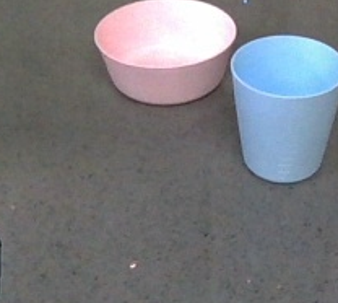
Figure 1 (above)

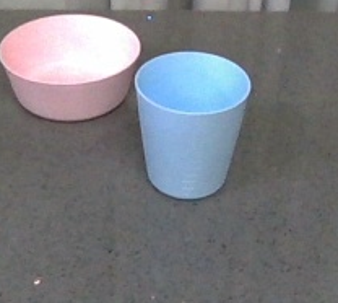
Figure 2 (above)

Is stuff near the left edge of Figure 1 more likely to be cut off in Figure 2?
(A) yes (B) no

A

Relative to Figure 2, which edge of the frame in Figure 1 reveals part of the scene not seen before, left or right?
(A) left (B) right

A

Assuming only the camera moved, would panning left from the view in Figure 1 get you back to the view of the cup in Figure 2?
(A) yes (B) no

B

